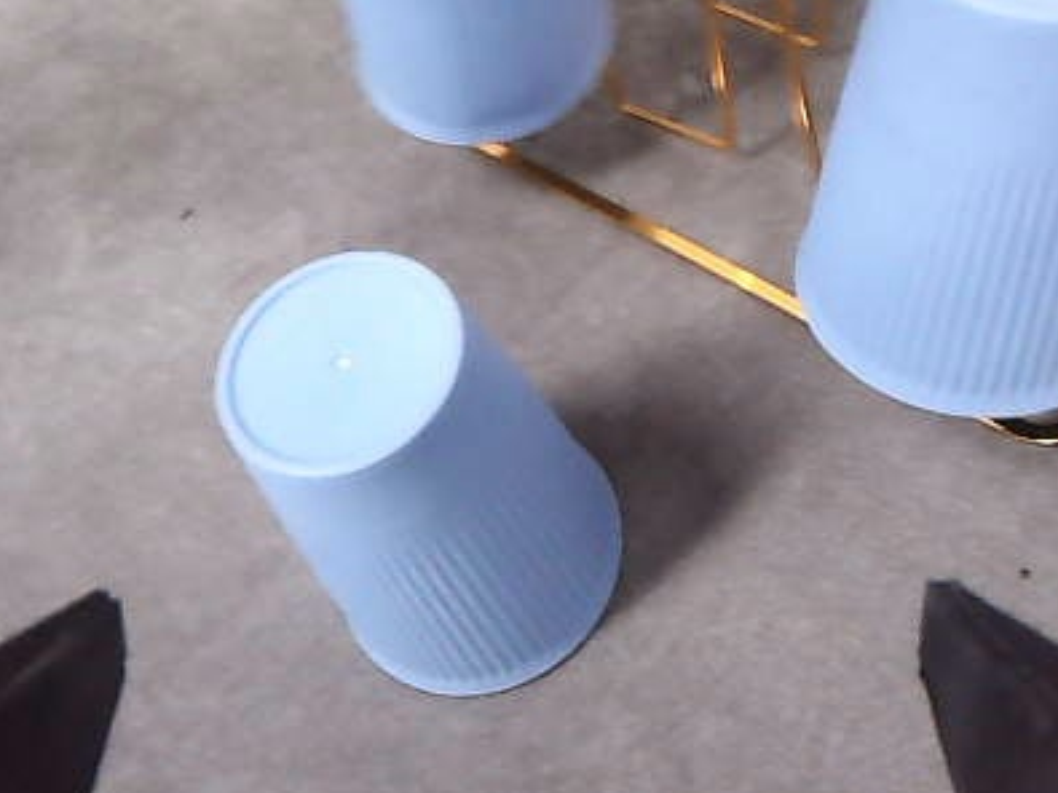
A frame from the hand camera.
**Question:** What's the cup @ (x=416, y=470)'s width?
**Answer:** The cup @ (x=416, y=470): about 2.5 in.

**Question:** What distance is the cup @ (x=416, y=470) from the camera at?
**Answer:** About 9.7 in from the camera.

